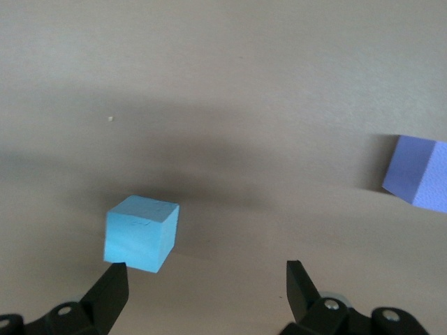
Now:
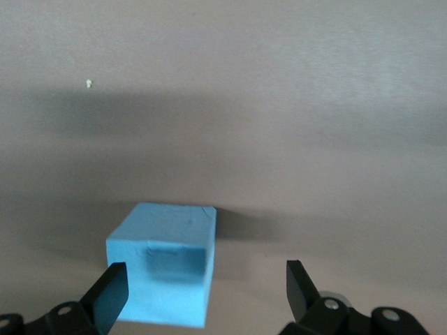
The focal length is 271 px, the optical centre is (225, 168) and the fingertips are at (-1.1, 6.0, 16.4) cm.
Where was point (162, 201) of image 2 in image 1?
[146, 195]
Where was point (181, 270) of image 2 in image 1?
[147, 234]
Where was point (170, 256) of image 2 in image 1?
[143, 226]
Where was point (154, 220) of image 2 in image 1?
[138, 206]
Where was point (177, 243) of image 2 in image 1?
[148, 219]
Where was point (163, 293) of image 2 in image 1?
[135, 244]
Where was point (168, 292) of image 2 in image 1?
[138, 247]
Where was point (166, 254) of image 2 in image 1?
[141, 224]
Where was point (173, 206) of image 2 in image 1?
[152, 200]
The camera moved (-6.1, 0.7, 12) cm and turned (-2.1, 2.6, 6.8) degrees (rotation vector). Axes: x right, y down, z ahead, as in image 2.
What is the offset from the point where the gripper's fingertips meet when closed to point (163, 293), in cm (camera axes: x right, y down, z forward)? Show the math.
In image 1: (135, 244)
Lens distortion: small
Without the rotation = (135, 244) rotated by (2.1, -2.6, -6.8) degrees = (131, 245)
Disparity in y = 245 - 293 = -48 px
Pixels from centre = 245 - 168 = 77 px
Depth = (focal length * move down - pixels from centre * move ahead) / disparity = (271 * 0.7 - 77 * 12) / (-48) = (189.7 - 924) / (-48) = -734.3 / (-48) = 15.3 cm
Right of the camera = (x - centre x) * depth / focal length = (163 - 225) * 15.3 / 271 = -3.5 cm
Down from the camera = (y - centre y) * depth / focal length = (293 - 168) * 15.3 / 271 = 7.1 cm
From the fingertips = (right, down, depth) - fingertips = (-3.5, 7.1, 15.3) - (-1.1, 6.0, 16.4) = (-2.4, 1.1, -1.1) cm
Between the fingers? maybe
